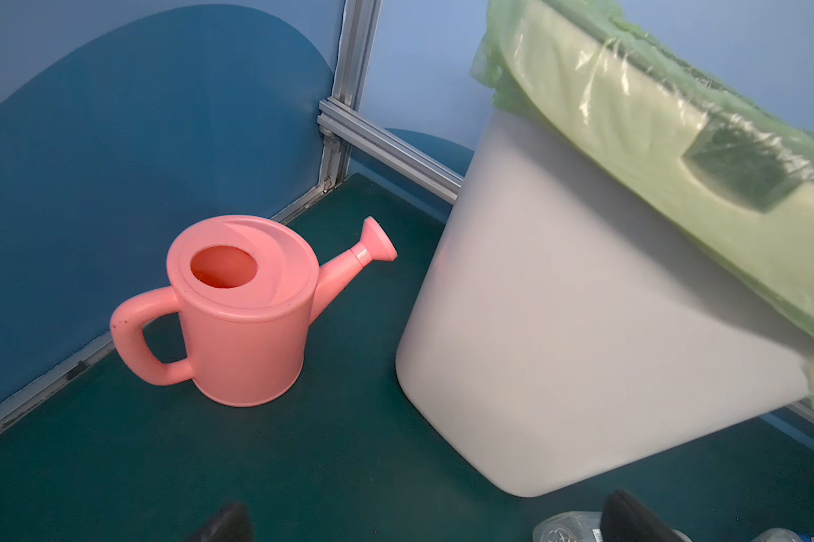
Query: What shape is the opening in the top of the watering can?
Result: The opening is a rounded oval.
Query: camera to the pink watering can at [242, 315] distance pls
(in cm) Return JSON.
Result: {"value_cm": 21.8}
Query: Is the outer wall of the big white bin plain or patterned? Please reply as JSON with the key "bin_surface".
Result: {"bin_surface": "plain"}
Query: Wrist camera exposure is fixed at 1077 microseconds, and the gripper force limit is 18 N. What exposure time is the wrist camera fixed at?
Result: 1077 microseconds
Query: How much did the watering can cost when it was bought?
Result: Can't tell from the photo.
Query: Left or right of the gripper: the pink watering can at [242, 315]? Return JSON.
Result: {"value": "left"}
